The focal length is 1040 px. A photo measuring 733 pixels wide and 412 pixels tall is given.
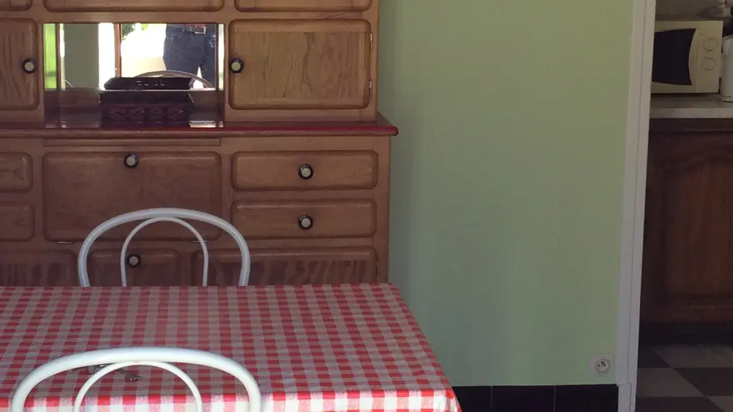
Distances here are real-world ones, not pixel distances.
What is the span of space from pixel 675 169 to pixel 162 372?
2.64 metres

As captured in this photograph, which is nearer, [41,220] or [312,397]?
[312,397]

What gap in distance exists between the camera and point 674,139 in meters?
3.84

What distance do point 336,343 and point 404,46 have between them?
151 cm

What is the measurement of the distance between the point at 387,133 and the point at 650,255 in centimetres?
152

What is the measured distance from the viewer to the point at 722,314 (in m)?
4.04

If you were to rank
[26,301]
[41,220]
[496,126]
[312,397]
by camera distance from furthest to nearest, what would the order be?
1. [496,126]
2. [41,220]
3. [26,301]
4. [312,397]

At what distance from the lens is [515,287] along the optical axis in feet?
11.1

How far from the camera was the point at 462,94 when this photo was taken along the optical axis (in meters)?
3.23

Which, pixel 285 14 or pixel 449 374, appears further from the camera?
pixel 449 374

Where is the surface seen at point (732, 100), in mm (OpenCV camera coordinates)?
(1353, -398, 3997)

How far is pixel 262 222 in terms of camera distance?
285 cm

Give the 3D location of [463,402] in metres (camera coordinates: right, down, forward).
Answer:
(0.30, 0.62, 3.41)

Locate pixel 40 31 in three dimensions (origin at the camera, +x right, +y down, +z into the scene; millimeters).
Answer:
(-882, -472, 2746)

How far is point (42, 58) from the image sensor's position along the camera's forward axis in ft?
9.03

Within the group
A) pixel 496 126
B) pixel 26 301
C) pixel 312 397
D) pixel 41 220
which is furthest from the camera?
pixel 496 126

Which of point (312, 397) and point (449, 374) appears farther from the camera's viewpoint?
point (449, 374)

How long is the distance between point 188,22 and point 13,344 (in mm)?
1275

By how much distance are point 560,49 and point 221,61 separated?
1.05 metres

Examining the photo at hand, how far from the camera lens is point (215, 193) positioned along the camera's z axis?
9.25 feet

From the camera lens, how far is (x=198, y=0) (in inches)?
110

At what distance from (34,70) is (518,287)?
163 cm

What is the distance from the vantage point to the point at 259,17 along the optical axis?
2819 mm
